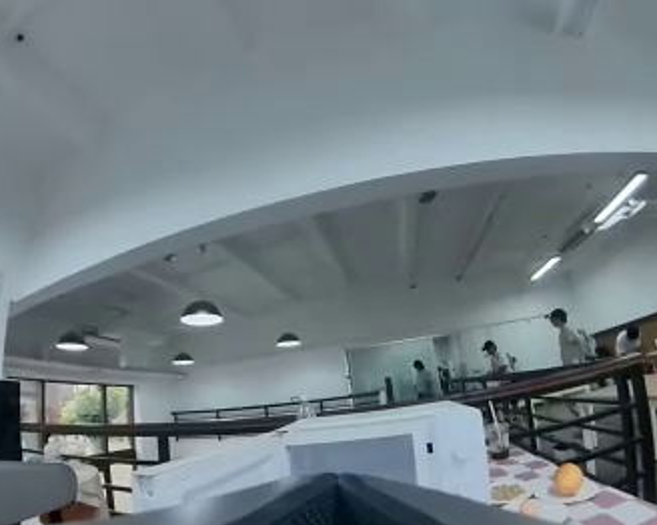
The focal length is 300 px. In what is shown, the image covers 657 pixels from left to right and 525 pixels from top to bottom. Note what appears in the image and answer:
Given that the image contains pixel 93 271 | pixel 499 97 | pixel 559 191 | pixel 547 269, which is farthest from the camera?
pixel 547 269

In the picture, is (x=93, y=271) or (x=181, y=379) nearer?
(x=93, y=271)

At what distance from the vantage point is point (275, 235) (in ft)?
11.556

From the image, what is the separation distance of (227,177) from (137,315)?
3.924 metres

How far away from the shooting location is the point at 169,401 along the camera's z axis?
449.3 cm

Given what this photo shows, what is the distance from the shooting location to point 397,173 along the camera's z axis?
1.615 meters

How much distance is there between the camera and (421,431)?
534 mm

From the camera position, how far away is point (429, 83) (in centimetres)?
178.8

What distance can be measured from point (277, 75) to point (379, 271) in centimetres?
302.1

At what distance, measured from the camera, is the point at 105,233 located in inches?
78.02

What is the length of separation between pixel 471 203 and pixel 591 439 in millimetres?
2618

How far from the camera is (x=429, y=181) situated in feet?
5.438

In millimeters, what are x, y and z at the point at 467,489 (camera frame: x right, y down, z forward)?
(270, 426, 443)

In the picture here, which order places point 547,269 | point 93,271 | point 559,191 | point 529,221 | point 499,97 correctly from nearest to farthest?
point 499,97 → point 93,271 → point 559,191 → point 529,221 → point 547,269

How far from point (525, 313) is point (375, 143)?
393.4cm

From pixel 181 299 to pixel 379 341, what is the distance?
122.25 inches

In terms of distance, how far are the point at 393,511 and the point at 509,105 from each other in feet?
7.183

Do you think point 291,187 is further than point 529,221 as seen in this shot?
No

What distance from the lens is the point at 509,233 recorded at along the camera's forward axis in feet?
12.319

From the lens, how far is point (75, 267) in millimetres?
1968

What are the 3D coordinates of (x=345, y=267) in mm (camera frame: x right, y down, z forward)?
(239, 66, 4280)

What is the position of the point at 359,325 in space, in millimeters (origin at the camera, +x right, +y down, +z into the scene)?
(483, 973, 4602)

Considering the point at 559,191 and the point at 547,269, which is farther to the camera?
the point at 547,269
